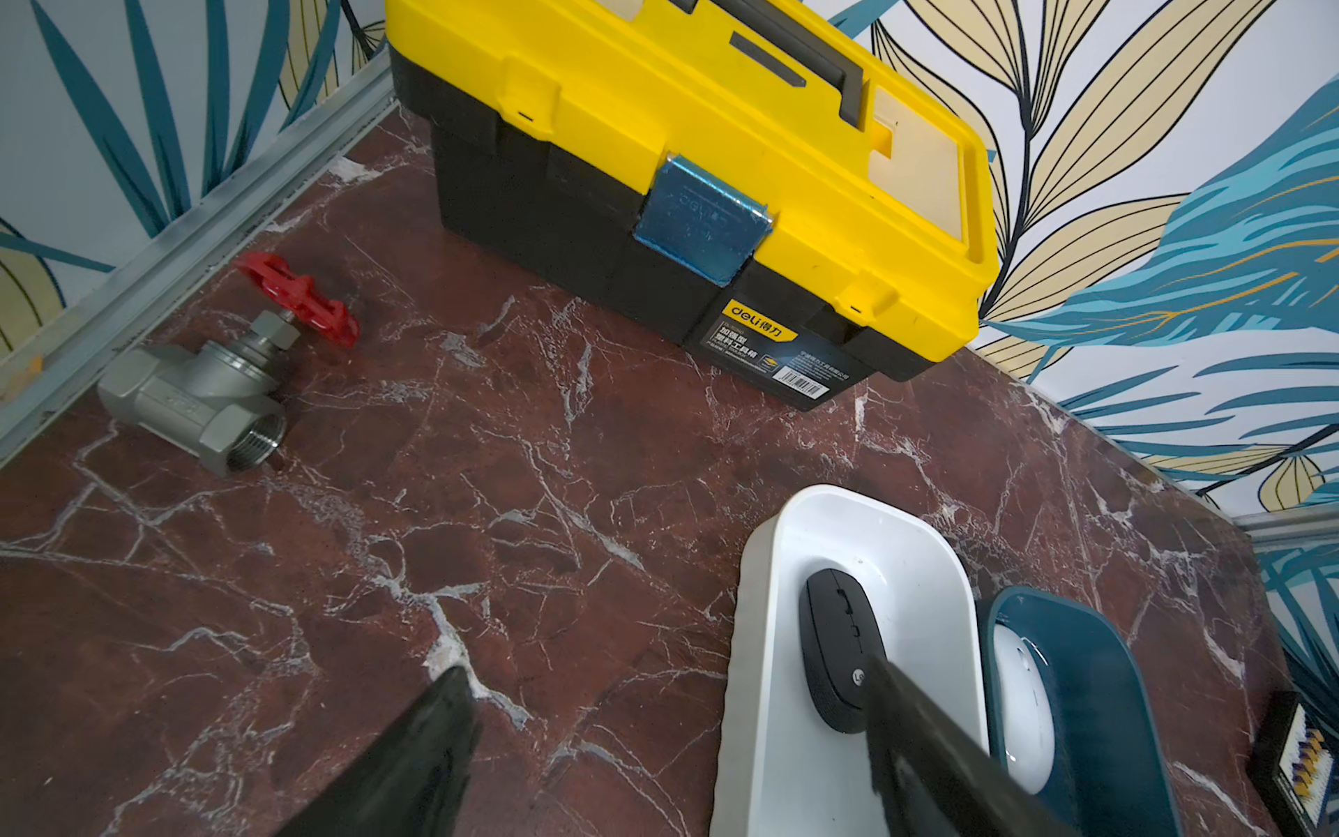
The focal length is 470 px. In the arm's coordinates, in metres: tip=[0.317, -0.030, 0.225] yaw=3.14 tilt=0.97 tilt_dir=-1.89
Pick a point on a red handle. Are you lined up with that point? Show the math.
Red handle: pixel (290, 289)
Where the gripper would land if lowered straight down: (516, 661)
Gap right in the picture ≈ -0.141 m
Gap up in the picture ≈ 0.163 m
Picture right, in the arm's axes = (cos(yaw), sin(yaw)) = (cos(3.14), sin(3.14)) = (-1.000, 0.002)
Picture up, in the arm's axes = (-sin(yaw), cos(yaw)) = (-0.002, -1.000)
Move = gap right * picture right + gap up * picture up = -0.141 * (-1.000, 0.002) + 0.163 * (-0.002, -1.000) = (0.141, -0.163) m
Goal = tip + move = (0.317, -0.030) + (0.141, -0.163) = (0.458, -0.193) m
Length of the move = sqrt(0.141^2 + (-0.163)^2) = 0.216 m
Lined up (within 0.02 m)? 0.216 >= 0.02, so no
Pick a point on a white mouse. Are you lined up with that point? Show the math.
White mouse: pixel (1025, 704)
Where the gripper would land if lowered straight down: (516, 661)
Gap right in the picture ≈ 0.376 m
Gap up in the picture ≈ -0.031 m
Picture right, in the arm's axes = (cos(yaw), sin(yaw)) = (cos(3.14), sin(3.14)) = (-1.000, 0.002)
Picture up, in the arm's axes = (-sin(yaw), cos(yaw)) = (-0.002, -1.000)
Move = gap right * picture right + gap up * picture up = 0.376 * (-1.000, 0.002) + (-0.031) * (-0.002, -1.000) = (-0.376, 0.032) m
Goal = tip + move = (0.317, -0.030) + (-0.376, 0.032) = (-0.059, 0.002) m
Length of the move = sqrt((-0.376)^2 + 0.032^2) = 0.377 m
Lined up (within 0.02 m)? 0.377 >= 0.02, so no
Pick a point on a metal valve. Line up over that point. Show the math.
Metal valve: pixel (197, 399)
Where the gripper would land if lowered straight down: (516, 661)
Gap right in the picture ≈ -0.169 m
Gap up in the picture ≈ 0.110 m
Picture right, in the arm's axes = (cos(yaw), sin(yaw)) = (cos(3.14), sin(3.14)) = (-1.000, 0.002)
Picture up, in the arm's axes = (-sin(yaw), cos(yaw)) = (-0.002, -1.000)
Move = gap right * picture right + gap up * picture up = -0.169 * (-1.000, 0.002) + 0.110 * (-0.002, -1.000) = (0.169, -0.110) m
Goal = tip + move = (0.317, -0.030) + (0.169, -0.110) = (0.486, -0.140) m
Length of the move = sqrt(0.169^2 + (-0.110)^2) = 0.202 m
Lined up before the move (within 0.02 m)? 0.202 >= 0.02, so no
